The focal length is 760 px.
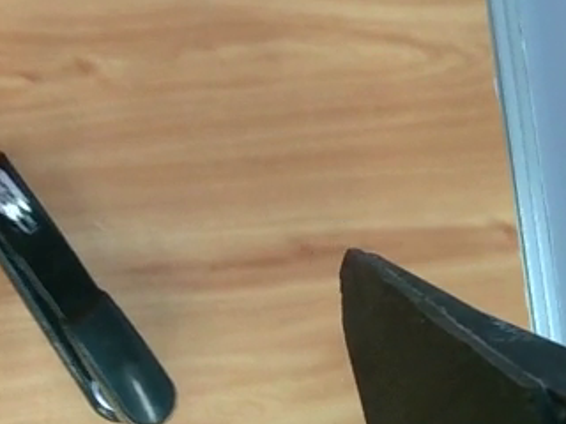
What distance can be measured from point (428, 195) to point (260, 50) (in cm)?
13.5

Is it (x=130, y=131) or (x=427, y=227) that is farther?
(x=427, y=227)

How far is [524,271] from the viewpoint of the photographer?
0.515 meters

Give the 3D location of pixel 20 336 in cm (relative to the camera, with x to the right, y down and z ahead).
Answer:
(-13.0, 6.3, 36.4)

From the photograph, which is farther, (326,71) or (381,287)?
(326,71)

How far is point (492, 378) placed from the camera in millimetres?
95

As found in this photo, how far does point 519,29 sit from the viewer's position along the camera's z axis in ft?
1.758

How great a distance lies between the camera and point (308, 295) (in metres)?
0.439

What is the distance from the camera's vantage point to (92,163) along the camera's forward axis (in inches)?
15.15

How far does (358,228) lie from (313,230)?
2.9cm

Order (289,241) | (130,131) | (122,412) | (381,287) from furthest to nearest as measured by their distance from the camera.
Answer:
(289,241)
(130,131)
(122,412)
(381,287)

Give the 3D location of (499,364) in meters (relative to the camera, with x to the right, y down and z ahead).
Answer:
(0.024, 0.017, 0.094)

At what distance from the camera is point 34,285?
33.4 centimetres

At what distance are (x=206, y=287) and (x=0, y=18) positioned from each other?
0.584 feet

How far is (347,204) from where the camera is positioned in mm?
453

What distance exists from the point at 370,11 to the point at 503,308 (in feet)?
0.645

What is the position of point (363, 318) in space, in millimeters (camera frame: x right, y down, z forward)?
(13, 19, 142)

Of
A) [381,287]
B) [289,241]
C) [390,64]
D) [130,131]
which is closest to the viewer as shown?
[381,287]

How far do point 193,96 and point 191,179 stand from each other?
46 mm

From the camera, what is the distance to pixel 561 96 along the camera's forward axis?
0.542m

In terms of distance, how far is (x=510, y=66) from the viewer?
1.730 feet

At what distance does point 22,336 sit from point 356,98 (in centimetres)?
23.4
